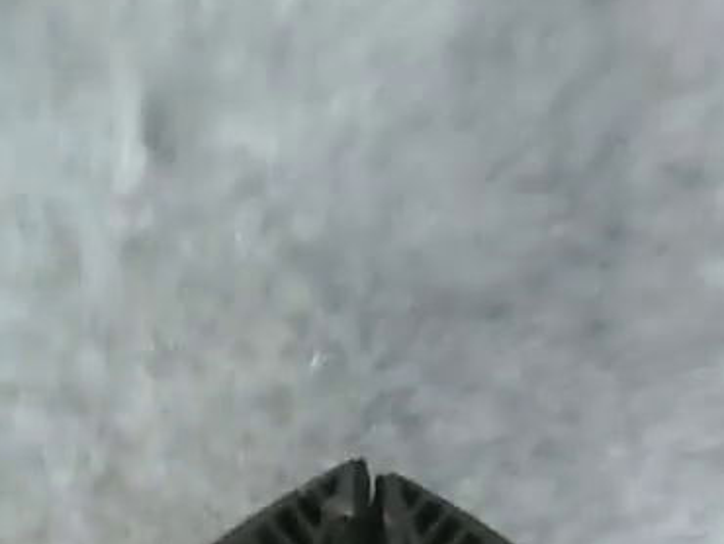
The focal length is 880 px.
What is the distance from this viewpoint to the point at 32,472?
170 mm

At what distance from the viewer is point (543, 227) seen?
181 mm

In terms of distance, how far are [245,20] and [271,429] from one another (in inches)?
3.13

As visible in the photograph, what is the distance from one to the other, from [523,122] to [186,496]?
0.101 m

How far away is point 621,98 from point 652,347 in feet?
0.172

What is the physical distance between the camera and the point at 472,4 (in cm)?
18.3

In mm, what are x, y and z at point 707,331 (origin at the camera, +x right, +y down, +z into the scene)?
(74, 13, 184)

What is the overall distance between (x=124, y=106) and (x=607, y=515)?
0.127 m

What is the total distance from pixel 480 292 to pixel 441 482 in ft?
0.130

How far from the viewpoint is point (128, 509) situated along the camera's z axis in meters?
0.171

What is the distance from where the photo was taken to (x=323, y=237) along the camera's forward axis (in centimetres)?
17.8

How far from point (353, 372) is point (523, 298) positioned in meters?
0.038

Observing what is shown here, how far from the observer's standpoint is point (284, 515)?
0.366 ft

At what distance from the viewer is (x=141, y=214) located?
0.574 ft

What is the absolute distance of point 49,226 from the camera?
174 millimetres

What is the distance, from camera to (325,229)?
7.00 inches

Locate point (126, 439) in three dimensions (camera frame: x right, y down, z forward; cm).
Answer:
(-4.5, 3.2, 17.2)

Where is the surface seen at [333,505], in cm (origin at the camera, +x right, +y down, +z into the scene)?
(-0.4, 3.0, 11.2)
